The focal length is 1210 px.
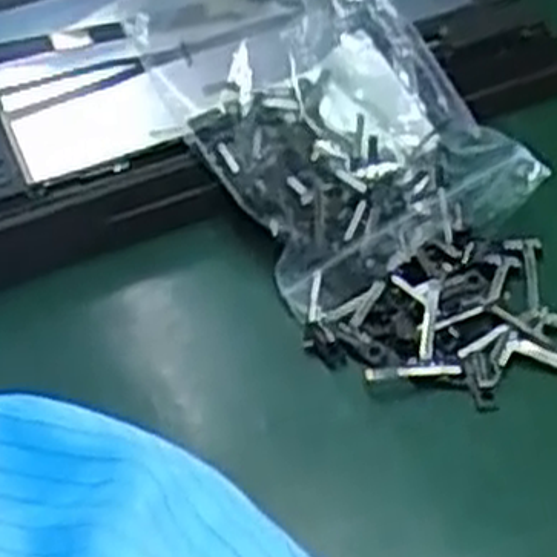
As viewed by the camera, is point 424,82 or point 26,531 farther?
point 424,82

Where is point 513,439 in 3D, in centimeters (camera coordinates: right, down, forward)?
(6.6, 4.5, 33.8)

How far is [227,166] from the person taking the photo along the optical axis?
411 mm

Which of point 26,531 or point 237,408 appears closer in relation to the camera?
point 26,531

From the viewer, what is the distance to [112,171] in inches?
16.27

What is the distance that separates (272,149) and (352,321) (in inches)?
2.69

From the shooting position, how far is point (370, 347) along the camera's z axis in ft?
1.194

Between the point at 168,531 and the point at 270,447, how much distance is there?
0.126 m

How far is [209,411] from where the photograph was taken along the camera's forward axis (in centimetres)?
35.7

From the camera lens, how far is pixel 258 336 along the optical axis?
38.0cm

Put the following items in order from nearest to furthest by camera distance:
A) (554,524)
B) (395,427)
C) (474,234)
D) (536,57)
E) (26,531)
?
(26,531) < (554,524) < (395,427) < (474,234) < (536,57)

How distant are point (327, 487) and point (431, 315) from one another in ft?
0.215

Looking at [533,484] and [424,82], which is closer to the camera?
[533,484]

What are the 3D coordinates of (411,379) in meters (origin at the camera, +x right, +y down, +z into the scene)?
(0.039, 0.030, 0.353)

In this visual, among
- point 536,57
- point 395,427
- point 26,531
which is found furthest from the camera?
point 536,57

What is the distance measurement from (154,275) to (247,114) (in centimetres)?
6.4

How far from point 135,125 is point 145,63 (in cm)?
2.5

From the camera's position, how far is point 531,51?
45.1cm

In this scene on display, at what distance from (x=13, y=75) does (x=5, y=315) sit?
10.0cm

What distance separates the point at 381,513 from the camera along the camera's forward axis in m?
0.324

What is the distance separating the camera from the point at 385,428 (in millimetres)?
345

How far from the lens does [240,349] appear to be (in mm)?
375

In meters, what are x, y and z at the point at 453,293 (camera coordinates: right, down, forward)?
(0.054, 0.005, 0.371)
